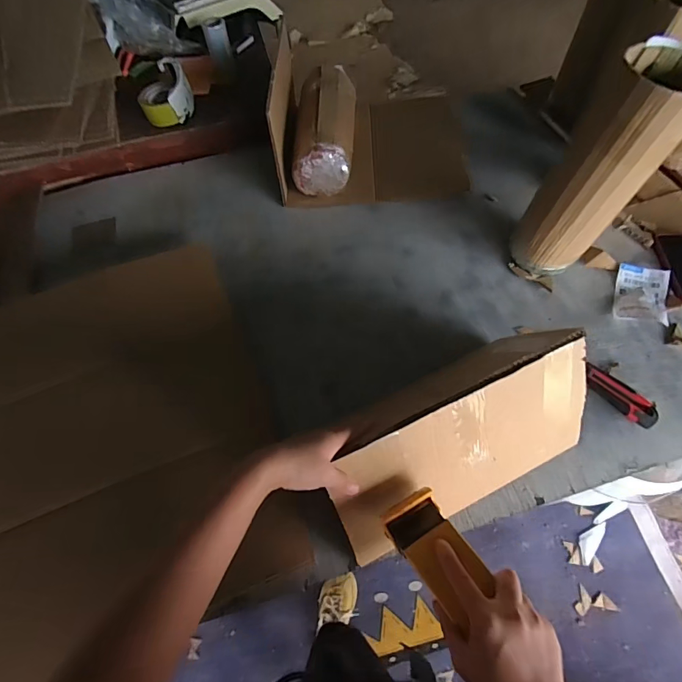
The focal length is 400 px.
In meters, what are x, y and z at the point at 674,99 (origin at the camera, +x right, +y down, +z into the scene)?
(0.364, -0.262, 0.449)

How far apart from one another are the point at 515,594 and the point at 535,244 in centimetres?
53.8

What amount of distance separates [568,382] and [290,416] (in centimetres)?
37.8

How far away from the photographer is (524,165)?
3.016 feet

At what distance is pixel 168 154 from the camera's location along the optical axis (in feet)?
3.026

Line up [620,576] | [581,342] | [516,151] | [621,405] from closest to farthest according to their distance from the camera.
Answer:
[581,342] → [621,405] → [516,151] → [620,576]

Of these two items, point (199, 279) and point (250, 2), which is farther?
point (250, 2)

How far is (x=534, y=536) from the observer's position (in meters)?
1.147

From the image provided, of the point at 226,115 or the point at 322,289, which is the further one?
the point at 226,115

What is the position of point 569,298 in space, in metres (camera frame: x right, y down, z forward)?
(0.399, -0.072, 0.697)

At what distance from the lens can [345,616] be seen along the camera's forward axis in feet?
3.417

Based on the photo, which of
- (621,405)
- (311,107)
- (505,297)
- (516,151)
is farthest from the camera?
(516,151)

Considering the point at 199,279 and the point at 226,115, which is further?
the point at 226,115

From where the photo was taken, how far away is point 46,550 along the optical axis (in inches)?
24.04

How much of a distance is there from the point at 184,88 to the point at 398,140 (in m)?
0.477

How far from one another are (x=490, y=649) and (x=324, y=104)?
35.62 inches

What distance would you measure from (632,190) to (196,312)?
0.740m

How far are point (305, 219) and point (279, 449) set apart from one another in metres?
0.585

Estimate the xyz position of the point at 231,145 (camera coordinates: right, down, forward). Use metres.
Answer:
(-0.269, -0.481, 1.003)

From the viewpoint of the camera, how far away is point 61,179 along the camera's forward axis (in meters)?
0.882

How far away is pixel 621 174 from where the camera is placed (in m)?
0.533

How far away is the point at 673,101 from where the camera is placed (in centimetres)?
45.1

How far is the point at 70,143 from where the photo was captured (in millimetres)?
845
